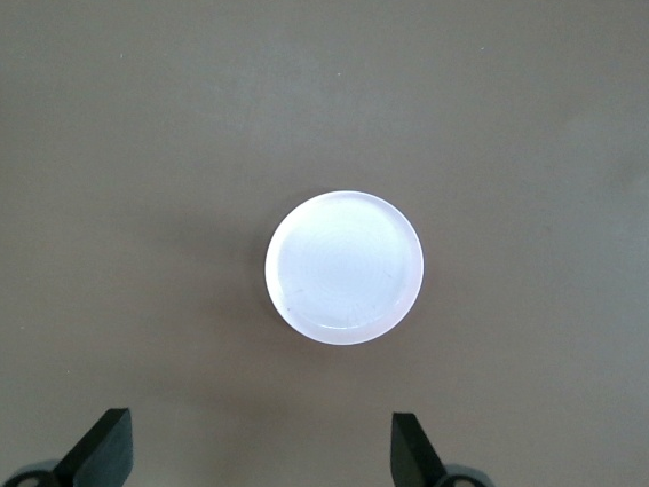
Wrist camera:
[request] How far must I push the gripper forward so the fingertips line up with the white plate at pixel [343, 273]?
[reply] The fingertips would come level with the white plate at pixel [343, 273] after a forward move of 0.372 metres.
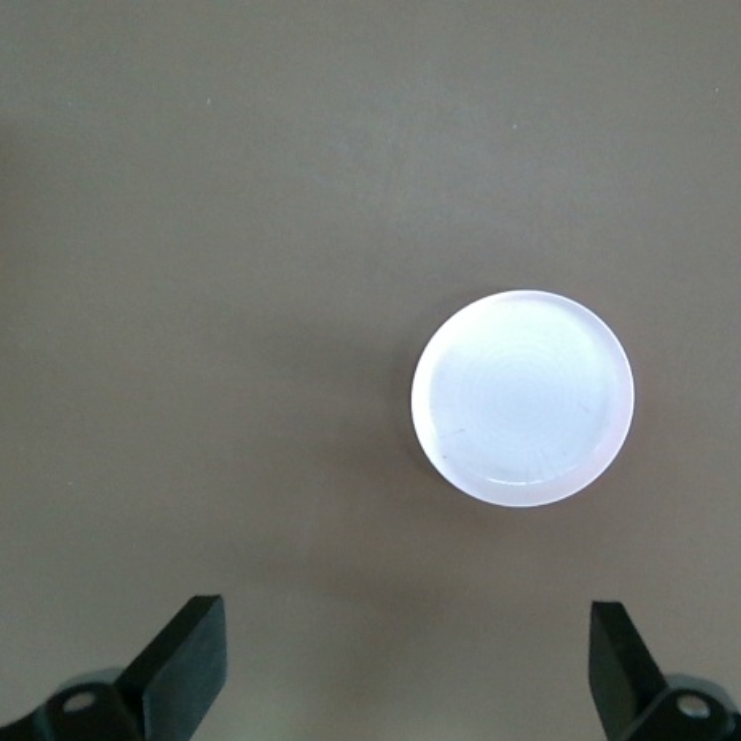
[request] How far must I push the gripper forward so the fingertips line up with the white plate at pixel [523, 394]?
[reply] The fingertips would come level with the white plate at pixel [523, 394] after a forward move of 0.370 metres.
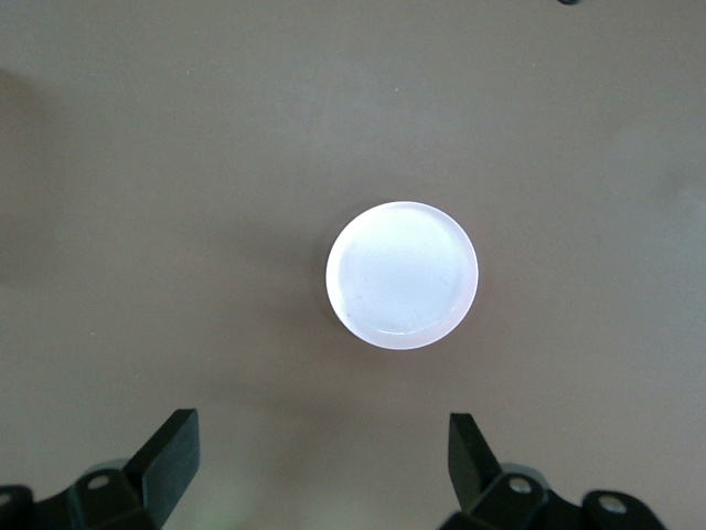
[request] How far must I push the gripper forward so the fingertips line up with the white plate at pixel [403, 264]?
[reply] The fingertips would come level with the white plate at pixel [403, 264] after a forward move of 0.372 metres.
